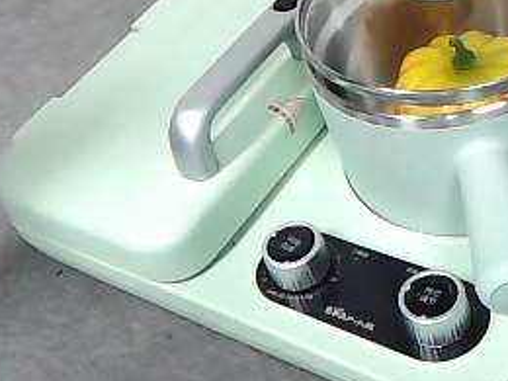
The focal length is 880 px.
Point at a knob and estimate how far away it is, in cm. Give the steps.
Pixel: (297, 256)
Endpoints: (282, 228), (310, 285)
Span in the image = √((310 − 282)² + (285 − 228)²) = 64 px
True span ≈ 3.5 cm
Distance from the camera = focal length × true span ÷ span in the image = 880 × 3.5 ÷ 64 = 48.1 cm
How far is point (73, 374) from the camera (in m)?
0.537
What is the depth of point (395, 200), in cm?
46.7
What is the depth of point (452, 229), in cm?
46.4
